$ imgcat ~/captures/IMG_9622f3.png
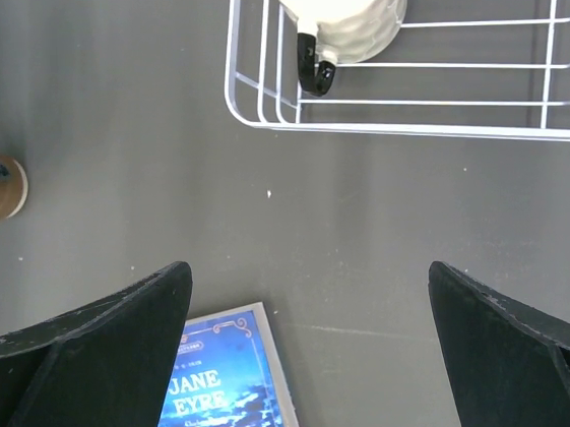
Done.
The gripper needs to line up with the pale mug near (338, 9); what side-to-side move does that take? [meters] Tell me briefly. Looks like 0.016 m right.
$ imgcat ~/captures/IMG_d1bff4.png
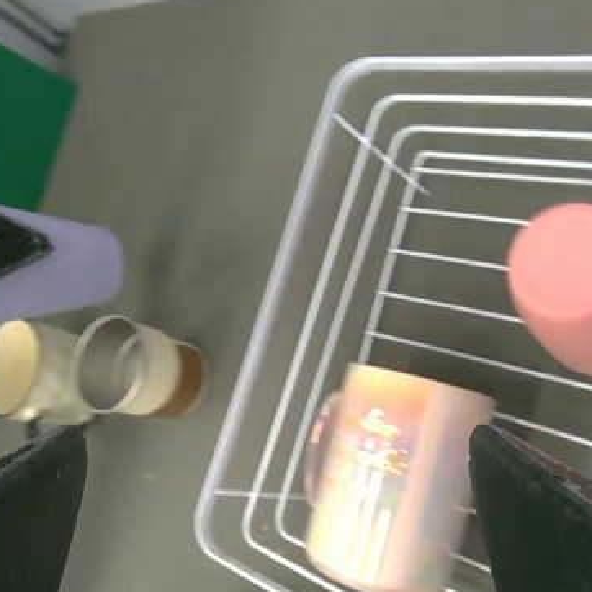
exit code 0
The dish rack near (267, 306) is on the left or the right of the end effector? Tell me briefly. Left.
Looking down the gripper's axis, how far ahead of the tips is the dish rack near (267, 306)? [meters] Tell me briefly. The dish rack near (267, 306): 0.186 m.
